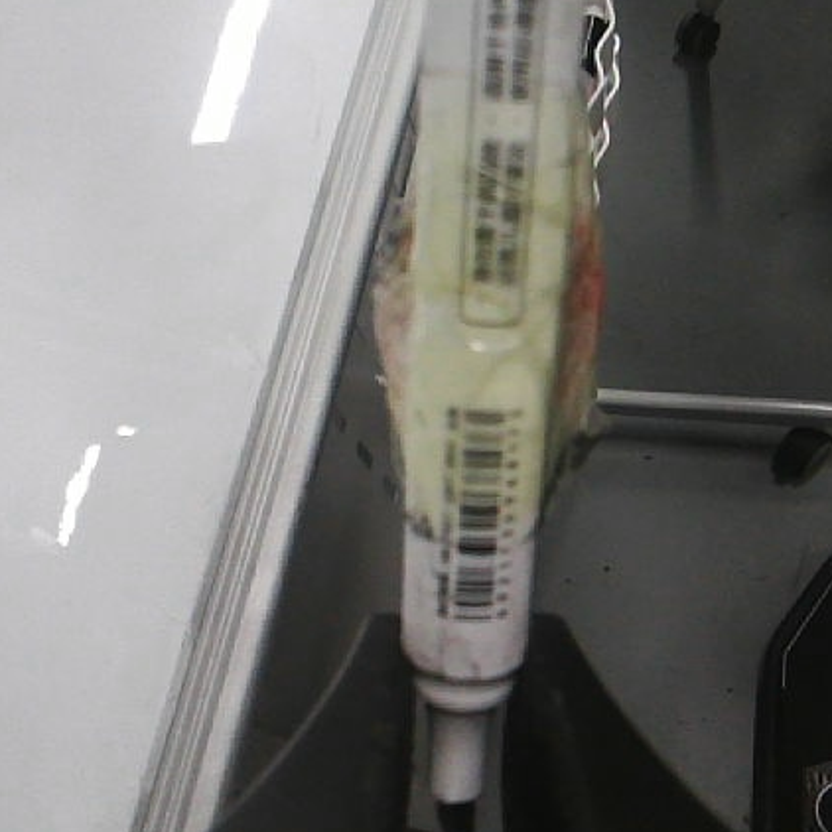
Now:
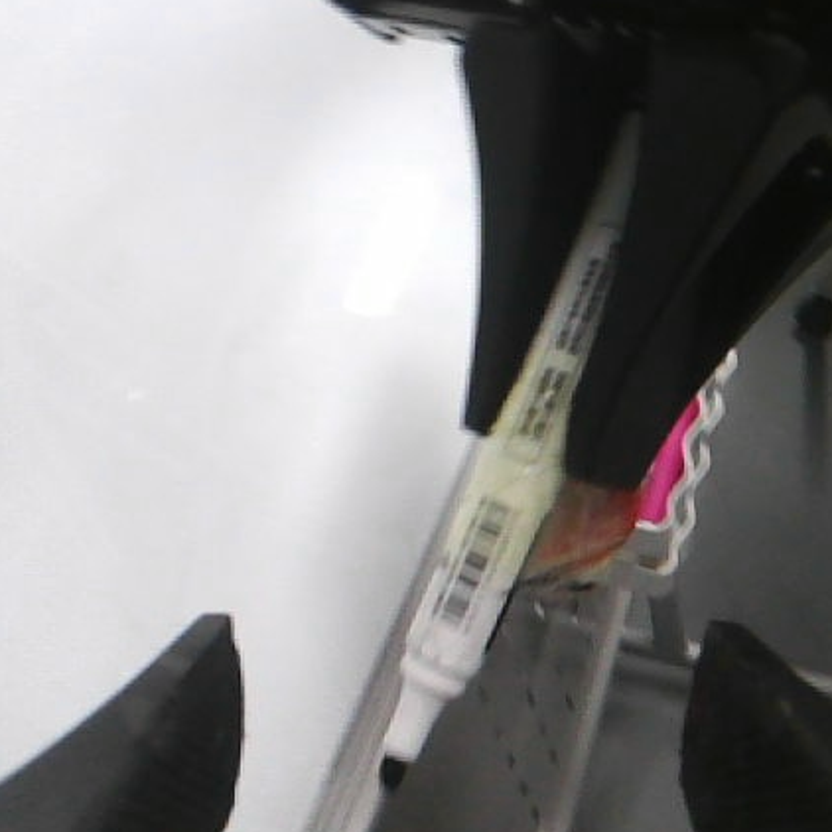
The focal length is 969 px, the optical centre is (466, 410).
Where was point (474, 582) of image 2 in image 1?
moved
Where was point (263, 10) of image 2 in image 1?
out of view
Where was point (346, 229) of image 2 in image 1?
out of view
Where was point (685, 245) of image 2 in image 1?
moved
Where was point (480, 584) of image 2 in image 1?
moved
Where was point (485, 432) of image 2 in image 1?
moved
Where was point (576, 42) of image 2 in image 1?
out of view
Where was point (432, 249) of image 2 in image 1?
out of view
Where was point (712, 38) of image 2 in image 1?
out of view
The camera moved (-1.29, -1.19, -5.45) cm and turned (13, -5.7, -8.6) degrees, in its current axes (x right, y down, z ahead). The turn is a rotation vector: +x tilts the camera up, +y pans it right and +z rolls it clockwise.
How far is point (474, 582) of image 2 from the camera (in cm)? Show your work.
In image 1: it moved, so can't triangulate
Depth ≈ 16.2 cm
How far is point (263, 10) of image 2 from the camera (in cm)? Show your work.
In image 1: out of view, so can't triangulate
Depth ≈ 35.9 cm
